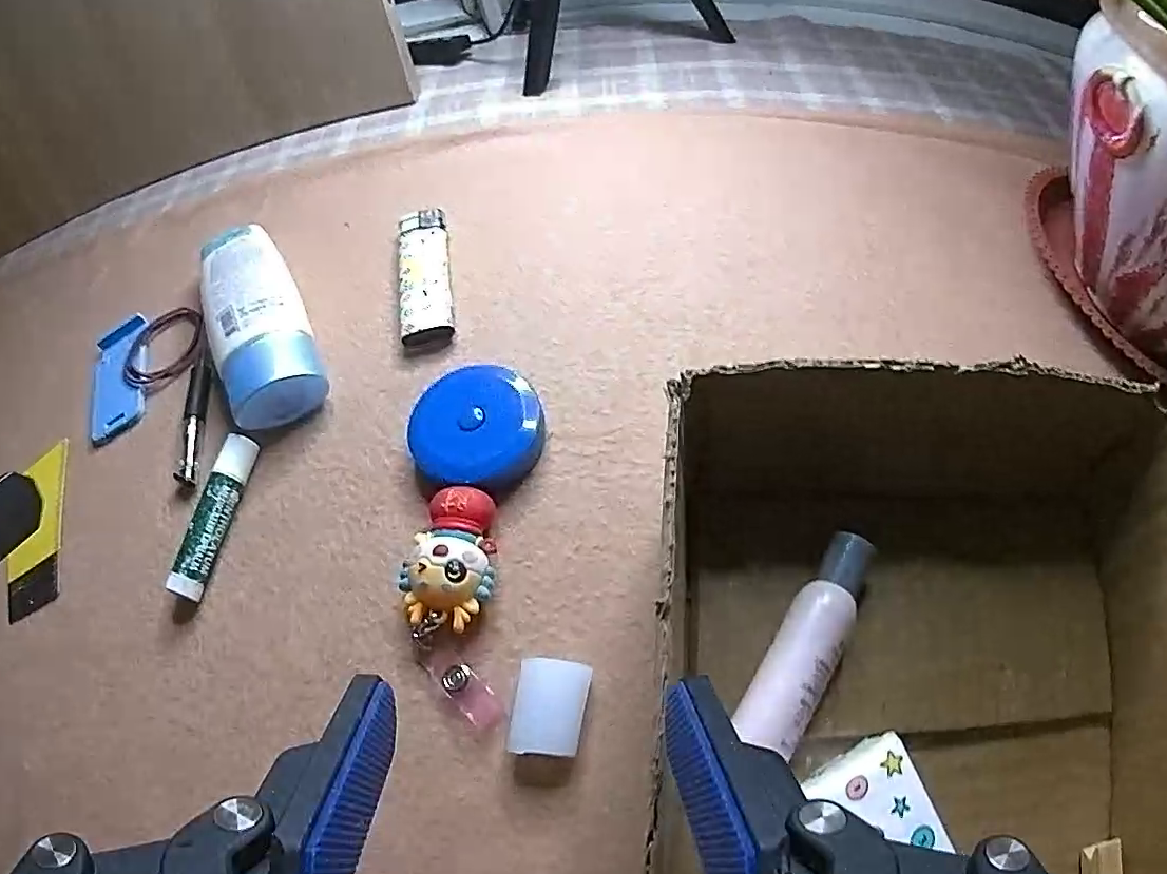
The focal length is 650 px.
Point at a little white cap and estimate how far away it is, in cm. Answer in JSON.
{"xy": [550, 704], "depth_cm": 18.5}
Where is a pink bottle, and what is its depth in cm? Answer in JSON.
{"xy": [805, 636], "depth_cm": 16.3}
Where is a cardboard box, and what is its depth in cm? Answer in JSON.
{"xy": [672, 530], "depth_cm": 14.2}
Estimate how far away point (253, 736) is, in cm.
21.2
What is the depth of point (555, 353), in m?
0.248
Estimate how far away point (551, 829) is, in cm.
18.2
